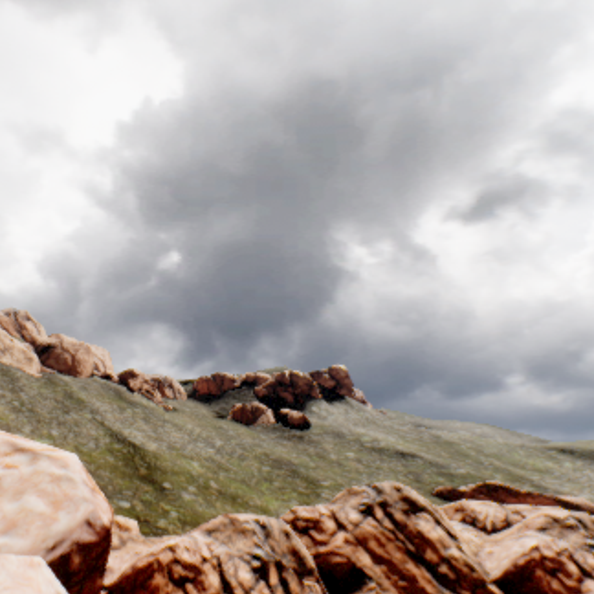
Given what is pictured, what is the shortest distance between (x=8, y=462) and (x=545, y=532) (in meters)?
50.3

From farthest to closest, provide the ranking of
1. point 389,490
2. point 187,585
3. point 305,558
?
1. point 389,490
2. point 305,558
3. point 187,585

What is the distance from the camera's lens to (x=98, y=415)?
75467 mm

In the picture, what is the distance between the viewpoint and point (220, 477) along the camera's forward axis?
6713 centimetres

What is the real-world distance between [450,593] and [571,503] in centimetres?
3511

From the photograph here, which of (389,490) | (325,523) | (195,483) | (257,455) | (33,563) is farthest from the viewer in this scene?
(257,455)

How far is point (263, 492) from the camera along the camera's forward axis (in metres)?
66.5

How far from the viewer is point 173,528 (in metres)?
51.7

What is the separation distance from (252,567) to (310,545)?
12233mm

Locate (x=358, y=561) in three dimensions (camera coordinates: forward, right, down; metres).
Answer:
(47.14, 3.74, 19.02)

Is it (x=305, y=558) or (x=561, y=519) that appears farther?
(x=561, y=519)

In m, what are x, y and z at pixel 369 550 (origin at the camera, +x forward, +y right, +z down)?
(48.35, 4.65, 18.67)

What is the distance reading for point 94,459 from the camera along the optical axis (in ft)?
204

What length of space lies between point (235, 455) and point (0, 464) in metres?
63.3

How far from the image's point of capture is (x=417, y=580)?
47.9m

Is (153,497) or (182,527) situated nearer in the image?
(182,527)

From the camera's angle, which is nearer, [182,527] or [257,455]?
[182,527]

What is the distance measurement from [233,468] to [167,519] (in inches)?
782

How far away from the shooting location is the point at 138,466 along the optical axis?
6281 cm

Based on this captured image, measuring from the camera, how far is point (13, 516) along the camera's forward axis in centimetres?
1494

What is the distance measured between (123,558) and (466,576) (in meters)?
26.0

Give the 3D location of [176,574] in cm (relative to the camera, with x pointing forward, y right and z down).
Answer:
(3395, -707, 1522)

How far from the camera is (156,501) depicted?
5605 centimetres
